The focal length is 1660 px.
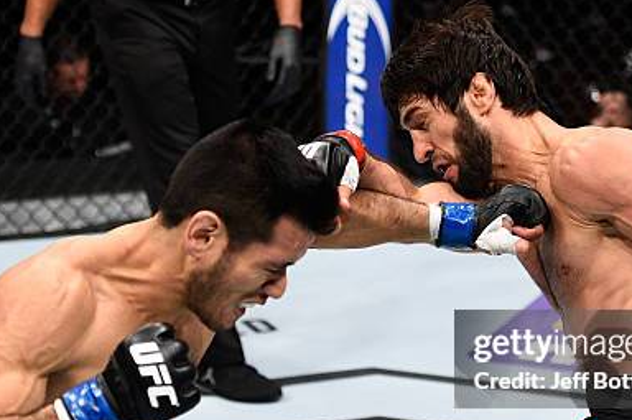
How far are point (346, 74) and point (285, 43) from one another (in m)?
1.33

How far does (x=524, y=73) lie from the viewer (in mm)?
2589

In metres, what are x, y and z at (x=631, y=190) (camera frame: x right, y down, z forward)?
(0.45, -0.03, 2.35)

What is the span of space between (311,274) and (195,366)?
299 centimetres

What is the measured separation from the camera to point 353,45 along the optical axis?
222 inches

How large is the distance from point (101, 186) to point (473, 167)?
3.41 meters

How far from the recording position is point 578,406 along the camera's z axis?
397 centimetres

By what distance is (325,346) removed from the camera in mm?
4435

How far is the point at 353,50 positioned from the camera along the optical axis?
5653 mm

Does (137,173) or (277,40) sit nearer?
(277,40)

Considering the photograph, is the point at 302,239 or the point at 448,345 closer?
the point at 302,239

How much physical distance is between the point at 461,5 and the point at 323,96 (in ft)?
9.98

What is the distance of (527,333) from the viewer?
453 cm

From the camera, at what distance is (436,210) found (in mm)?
2748

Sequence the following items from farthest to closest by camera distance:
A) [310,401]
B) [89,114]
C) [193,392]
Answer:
[89,114]
[310,401]
[193,392]

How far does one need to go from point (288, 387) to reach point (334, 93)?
70.8 inches

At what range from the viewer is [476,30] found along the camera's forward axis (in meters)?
2.62

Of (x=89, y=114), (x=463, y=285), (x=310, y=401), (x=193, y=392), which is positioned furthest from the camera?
(x=89, y=114)

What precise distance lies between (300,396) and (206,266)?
1901 mm

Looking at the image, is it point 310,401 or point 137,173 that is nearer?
point 310,401

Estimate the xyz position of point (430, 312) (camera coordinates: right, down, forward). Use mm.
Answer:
(326, 291, 4718)

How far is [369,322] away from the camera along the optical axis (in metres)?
4.64

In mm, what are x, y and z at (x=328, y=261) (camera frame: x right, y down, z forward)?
(39, 160, 5194)
